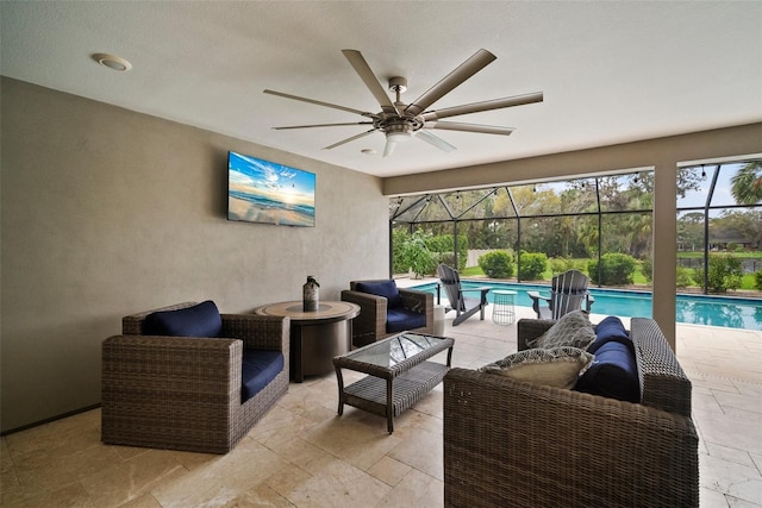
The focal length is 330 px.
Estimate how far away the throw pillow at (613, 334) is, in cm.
190.5
